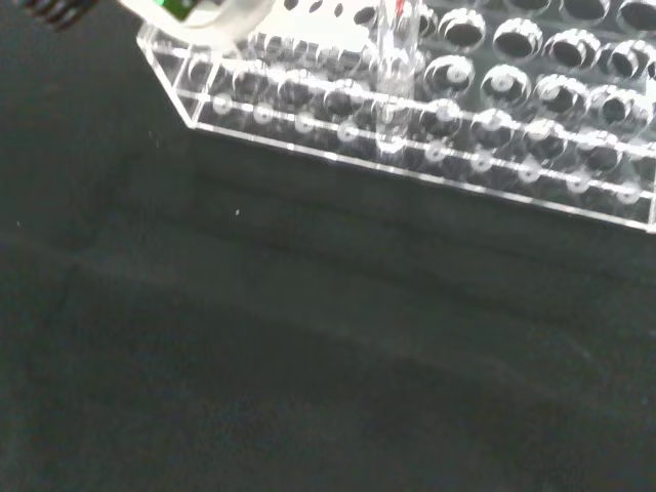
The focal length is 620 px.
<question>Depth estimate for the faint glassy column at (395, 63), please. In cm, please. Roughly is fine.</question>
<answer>26 cm</answer>
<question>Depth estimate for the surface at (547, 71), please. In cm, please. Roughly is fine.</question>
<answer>30 cm</answer>
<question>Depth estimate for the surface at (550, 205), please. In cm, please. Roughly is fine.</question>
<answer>31 cm</answer>
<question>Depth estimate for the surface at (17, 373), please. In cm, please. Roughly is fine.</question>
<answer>31 cm</answer>
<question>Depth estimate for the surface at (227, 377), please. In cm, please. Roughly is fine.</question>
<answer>30 cm</answer>
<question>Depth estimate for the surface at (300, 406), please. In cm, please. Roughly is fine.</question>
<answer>29 cm</answer>
